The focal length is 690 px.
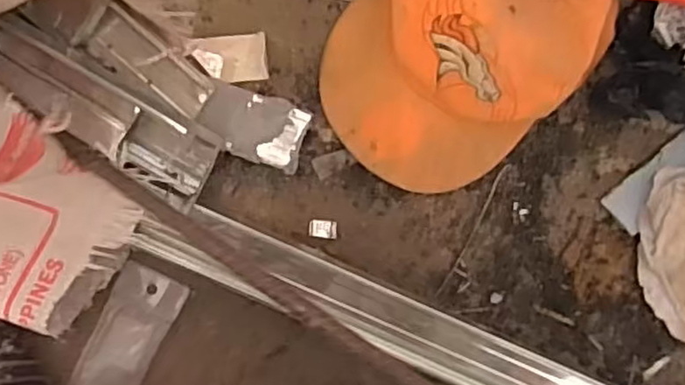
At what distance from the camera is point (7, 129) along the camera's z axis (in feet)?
1.205

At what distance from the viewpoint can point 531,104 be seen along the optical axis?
527 mm

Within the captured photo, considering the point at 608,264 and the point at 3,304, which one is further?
the point at 608,264

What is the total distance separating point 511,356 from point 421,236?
118 millimetres

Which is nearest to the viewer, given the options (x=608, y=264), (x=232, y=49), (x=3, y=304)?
(x=3, y=304)

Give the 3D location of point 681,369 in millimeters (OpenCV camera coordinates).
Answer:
(292, 151, 597)

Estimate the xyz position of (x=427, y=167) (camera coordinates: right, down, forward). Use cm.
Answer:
(6.9, -2.1, 55.7)

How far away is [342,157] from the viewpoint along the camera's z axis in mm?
562

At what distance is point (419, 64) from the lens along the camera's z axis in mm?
518

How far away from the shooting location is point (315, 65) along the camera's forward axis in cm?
55.8

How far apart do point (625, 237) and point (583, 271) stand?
0.046 metres

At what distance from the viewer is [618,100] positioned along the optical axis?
0.515 meters

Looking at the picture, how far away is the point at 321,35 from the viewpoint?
0.557 metres

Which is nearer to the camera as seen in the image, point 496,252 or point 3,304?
point 3,304

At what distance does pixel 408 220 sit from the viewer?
57.1cm

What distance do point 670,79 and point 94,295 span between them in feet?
1.533

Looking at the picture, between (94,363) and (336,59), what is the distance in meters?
0.306

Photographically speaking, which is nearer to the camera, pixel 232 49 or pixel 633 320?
pixel 232 49

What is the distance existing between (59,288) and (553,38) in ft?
1.285

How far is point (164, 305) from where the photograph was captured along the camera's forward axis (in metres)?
0.554

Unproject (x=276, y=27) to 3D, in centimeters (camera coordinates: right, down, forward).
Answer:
(-5.3, -13.4, 55.2)

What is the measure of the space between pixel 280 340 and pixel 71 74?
0.263 metres

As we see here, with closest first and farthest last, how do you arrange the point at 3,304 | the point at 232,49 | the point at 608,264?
the point at 3,304 < the point at 232,49 < the point at 608,264
